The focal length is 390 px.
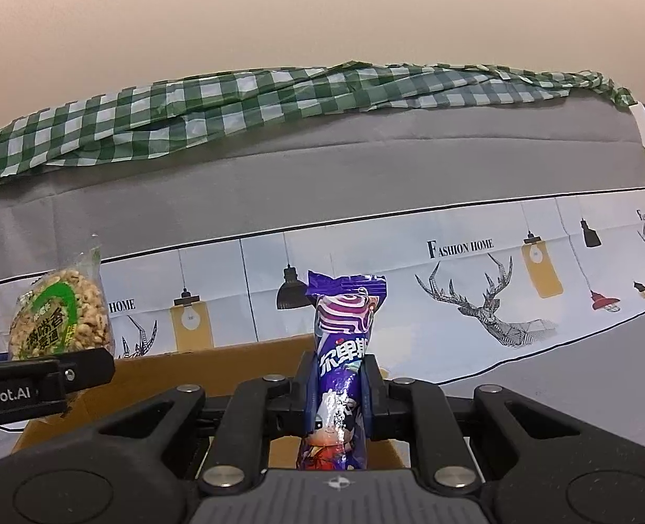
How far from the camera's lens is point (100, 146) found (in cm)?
53.0

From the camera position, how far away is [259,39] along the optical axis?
0.686m

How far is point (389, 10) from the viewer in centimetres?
71.8

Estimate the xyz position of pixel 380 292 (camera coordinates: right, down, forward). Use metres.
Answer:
(0.025, 0.013, 0.166)

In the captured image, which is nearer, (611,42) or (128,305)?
(128,305)

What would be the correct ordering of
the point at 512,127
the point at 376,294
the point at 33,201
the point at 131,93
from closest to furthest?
the point at 376,294 → the point at 33,201 → the point at 131,93 → the point at 512,127

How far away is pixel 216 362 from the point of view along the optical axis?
14.06 inches

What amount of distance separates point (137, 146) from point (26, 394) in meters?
0.522

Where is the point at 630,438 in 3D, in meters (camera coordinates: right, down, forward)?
(0.336, 0.193, 0.298)

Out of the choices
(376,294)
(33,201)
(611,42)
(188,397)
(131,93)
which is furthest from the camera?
(611,42)

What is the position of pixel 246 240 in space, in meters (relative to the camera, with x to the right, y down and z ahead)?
(-0.118, -0.033, 0.603)

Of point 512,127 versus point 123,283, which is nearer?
point 123,283

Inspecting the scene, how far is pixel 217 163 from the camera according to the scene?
0.588 meters

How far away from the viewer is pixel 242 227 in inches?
23.70

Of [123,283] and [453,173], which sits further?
[453,173]

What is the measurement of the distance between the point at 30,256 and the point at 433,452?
0.686m

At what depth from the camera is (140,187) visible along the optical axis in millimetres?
565

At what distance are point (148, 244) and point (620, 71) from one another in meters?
1.374

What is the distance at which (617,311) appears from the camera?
1.834 ft

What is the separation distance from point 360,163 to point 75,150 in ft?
1.548

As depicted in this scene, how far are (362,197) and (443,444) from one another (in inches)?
23.23

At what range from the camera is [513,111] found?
2.264ft

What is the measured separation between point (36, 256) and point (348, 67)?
62.4cm
